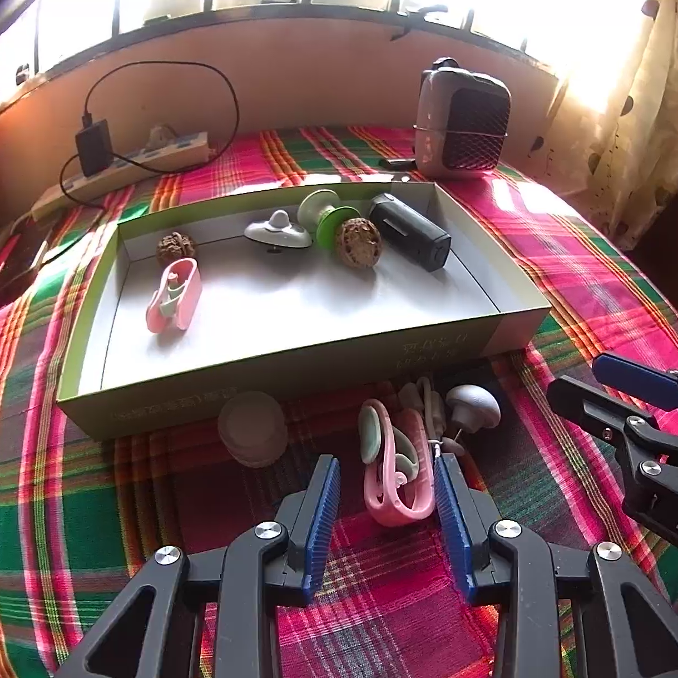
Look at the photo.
Prompt: Cropping away the half of the image with the white mushroom-shaped knob, which half would be kept, right or left?
Response: left

Prompt: Where would the white mushroom-shaped knob land, bottom or top, once the image is given a quarter-turn clockwise?
Response: bottom

Prompt: Would the horizontal pixel coordinate of the centre be larger than that of the pink case at x=174, y=297?
Response: yes

Prompt: If you read the photo like a line of Hebrew text, does the pink case at x=174, y=297 come after or before the middle?
Response: after

